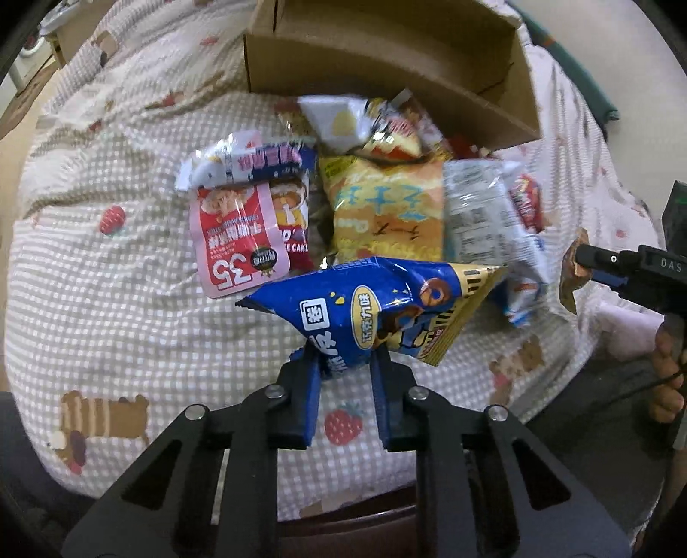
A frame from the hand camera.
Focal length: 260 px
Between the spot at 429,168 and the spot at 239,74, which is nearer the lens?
The spot at 429,168.

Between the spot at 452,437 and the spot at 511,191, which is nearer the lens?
The spot at 452,437.

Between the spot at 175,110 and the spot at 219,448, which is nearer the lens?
The spot at 219,448.

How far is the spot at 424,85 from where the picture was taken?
About 15.9 cm.

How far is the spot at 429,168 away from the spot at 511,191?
About 7.0 cm.

